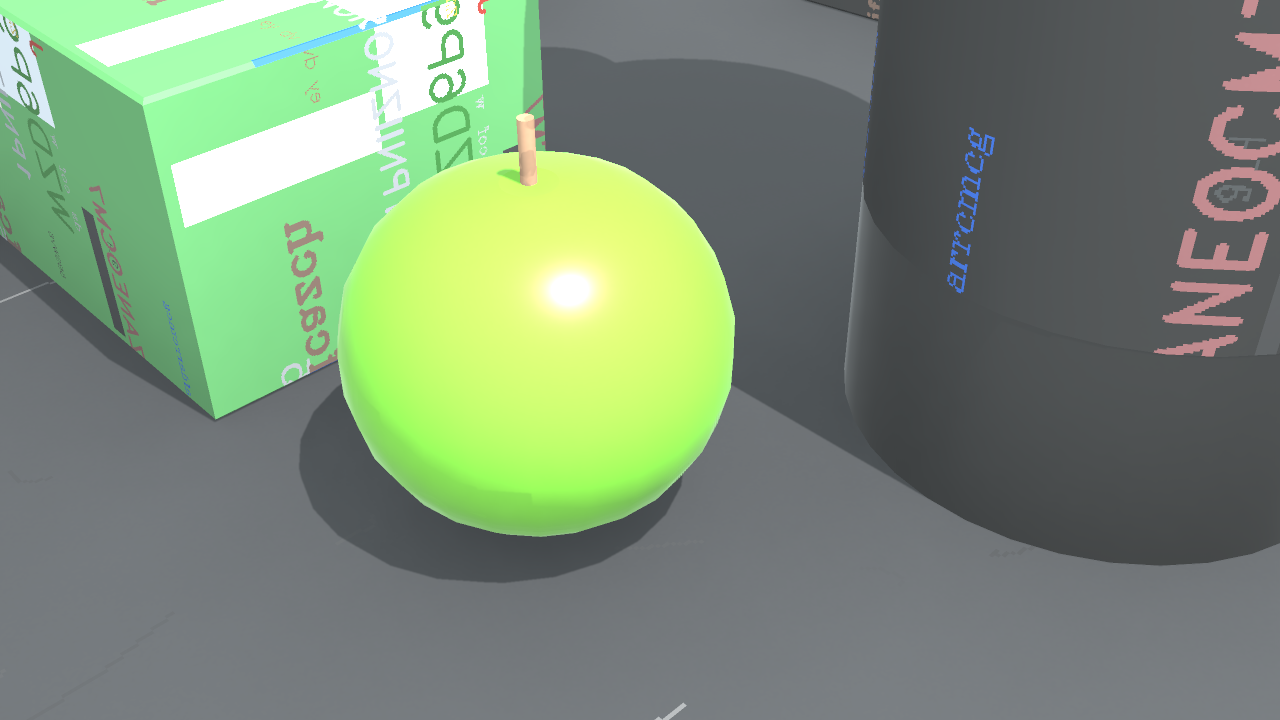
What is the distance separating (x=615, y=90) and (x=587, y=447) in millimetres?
182

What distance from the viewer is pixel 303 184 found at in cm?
23.9

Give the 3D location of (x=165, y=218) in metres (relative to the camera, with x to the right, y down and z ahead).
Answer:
(-0.076, -0.023, 0.225)

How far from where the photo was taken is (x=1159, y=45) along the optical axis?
0.172 meters

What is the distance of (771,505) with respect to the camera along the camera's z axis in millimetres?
230

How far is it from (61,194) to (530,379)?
119 mm

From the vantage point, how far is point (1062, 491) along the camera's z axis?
0.701ft

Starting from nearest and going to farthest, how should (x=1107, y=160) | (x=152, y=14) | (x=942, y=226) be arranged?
(x=1107, y=160) < (x=942, y=226) < (x=152, y=14)

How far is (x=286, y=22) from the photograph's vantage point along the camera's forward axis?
0.236 metres

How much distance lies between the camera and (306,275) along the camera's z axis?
9.77 inches

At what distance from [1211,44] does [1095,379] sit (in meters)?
0.052

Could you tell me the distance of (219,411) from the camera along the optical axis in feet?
0.812

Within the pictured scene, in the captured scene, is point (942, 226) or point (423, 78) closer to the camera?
point (942, 226)

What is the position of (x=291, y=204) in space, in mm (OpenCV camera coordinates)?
(-59, -26, 239)

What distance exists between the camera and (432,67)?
24.8 centimetres

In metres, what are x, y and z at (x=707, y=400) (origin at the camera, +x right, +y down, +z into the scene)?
(0.010, 0.006, 0.205)

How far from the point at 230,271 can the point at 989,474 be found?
129 mm

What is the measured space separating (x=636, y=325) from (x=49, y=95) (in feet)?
0.388

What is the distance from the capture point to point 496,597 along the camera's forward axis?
0.213 meters

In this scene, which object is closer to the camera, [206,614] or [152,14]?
[206,614]

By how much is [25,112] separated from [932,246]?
0.163 metres

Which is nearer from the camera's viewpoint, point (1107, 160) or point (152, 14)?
point (1107, 160)

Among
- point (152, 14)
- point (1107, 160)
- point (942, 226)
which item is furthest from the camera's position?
point (152, 14)
